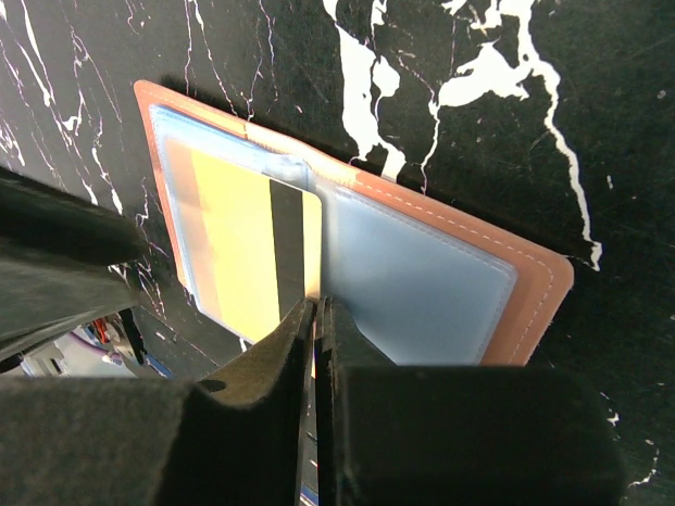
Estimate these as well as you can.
How far away does pixel x=392, y=201 sit from the point where this was shot? Use inches.

Estimated at 4.5 inches.

How far away does pixel x=48, y=100 sit from the point where this was shot? Use inches.

Estimated at 9.1 inches.

How far away does pixel x=129, y=57 sit from the point where this was shot? Use inches.

Estimated at 6.5 inches.

How far away does pixel x=552, y=293 sit from the point where this was shot? Use inches.

Estimated at 3.8 inches.

How far away does pixel x=473, y=351 sit from the point where this was shot? Use inches.

Estimated at 4.6 inches.

How far away does pixel x=74, y=261 sit from the point where this was shot? Use inches.

Estimated at 4.7 inches.

